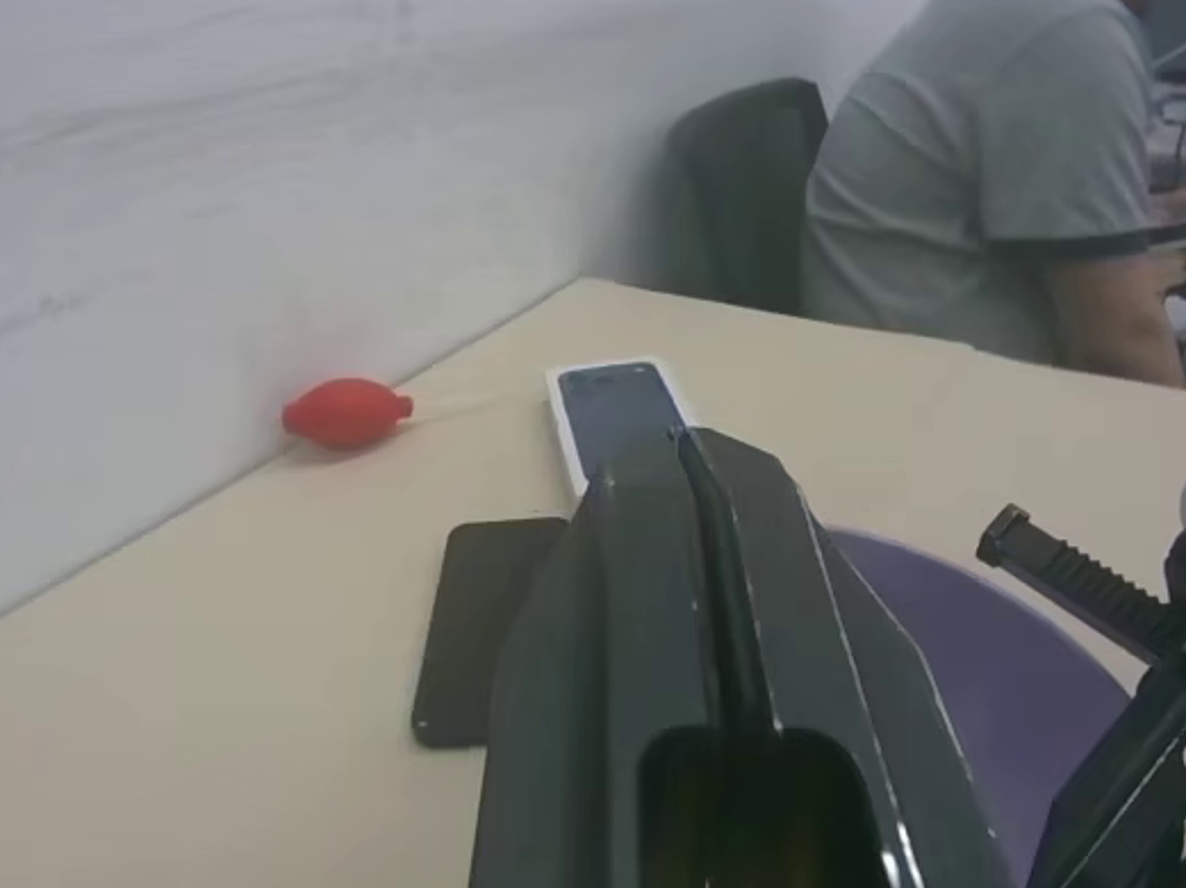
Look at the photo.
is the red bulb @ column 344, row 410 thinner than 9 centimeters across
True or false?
true
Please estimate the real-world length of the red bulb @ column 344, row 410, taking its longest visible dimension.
about 8.5 centimeters
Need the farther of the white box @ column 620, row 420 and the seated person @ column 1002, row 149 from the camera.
the seated person
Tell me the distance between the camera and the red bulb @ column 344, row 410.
about 60.4 centimeters
